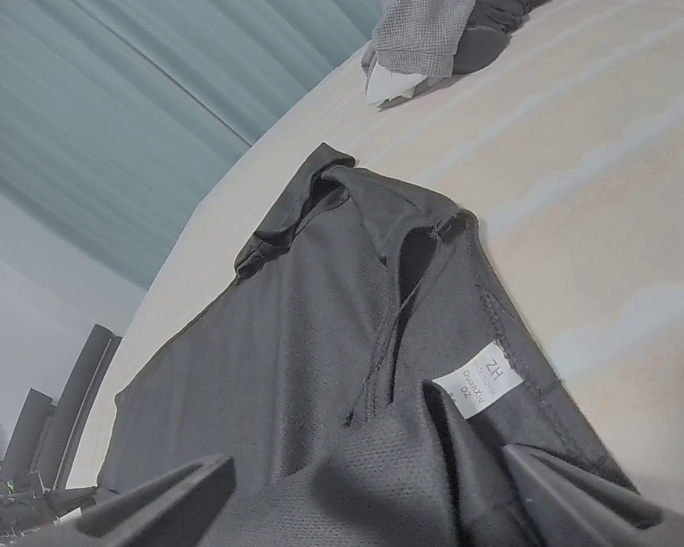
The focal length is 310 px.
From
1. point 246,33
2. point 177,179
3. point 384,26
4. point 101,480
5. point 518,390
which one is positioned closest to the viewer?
point 518,390

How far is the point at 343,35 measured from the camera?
1236 mm

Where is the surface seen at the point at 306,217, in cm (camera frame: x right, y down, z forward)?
(-3.1, -4.9, 27.5)

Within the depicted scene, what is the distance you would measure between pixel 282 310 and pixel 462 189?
0.141 meters

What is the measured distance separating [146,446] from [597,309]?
399mm

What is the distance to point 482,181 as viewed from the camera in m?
0.163

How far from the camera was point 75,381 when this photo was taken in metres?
1.687

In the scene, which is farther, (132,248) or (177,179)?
(132,248)

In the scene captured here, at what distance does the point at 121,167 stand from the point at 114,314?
1139mm

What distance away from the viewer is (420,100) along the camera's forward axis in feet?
0.963

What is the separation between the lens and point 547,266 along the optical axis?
0.109 metres

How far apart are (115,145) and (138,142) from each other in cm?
17.3

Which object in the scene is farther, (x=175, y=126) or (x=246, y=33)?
(x=175, y=126)

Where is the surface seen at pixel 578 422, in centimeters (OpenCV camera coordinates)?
(6.7, 4.2, 6.9)

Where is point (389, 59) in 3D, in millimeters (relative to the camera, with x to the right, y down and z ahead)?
(45, -213, 278)

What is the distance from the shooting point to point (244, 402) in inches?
7.48

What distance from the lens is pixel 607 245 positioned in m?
0.094

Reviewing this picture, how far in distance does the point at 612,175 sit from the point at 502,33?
23.7 cm

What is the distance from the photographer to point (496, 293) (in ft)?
0.372

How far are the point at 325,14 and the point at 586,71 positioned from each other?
4.796 ft

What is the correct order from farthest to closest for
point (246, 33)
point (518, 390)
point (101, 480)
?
point (246, 33), point (101, 480), point (518, 390)

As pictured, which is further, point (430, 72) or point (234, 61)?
point (234, 61)

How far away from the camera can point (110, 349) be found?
77.40 inches
